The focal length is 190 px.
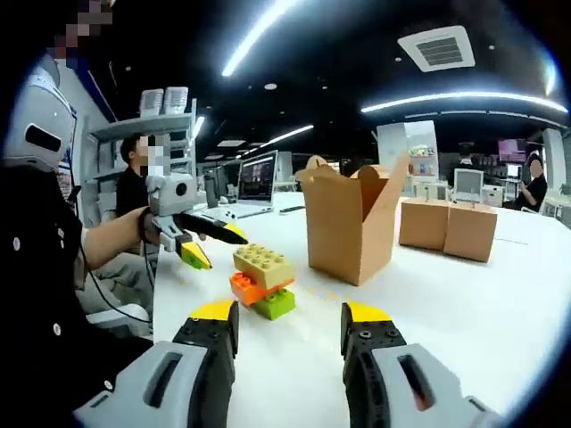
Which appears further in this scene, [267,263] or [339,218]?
[339,218]

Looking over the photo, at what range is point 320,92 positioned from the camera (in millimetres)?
3040

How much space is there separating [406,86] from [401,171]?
3.63 meters

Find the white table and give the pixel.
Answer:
[500, 294]

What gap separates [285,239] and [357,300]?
0.26 m

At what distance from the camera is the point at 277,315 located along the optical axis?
0.17 meters

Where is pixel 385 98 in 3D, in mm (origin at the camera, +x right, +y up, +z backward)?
(1980, 2400, -2956)

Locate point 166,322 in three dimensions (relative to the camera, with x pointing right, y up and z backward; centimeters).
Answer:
(-13.7, -11.9, -15.0)

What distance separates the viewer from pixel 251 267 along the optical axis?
0.569 ft

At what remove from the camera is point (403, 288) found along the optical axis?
0.19m

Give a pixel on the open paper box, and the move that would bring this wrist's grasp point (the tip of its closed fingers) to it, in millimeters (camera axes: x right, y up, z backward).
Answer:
[349,217], offset (56, 53, -78)

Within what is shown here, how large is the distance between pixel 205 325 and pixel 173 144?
3.77m

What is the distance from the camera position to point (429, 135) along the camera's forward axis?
2814 mm

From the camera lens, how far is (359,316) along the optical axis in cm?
8.3

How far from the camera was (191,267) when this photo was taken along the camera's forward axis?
0.956 ft

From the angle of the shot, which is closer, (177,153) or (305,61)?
(305,61)

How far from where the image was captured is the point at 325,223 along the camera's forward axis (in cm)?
23.9

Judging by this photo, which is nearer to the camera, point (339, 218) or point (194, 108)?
point (339, 218)

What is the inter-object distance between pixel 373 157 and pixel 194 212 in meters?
5.57
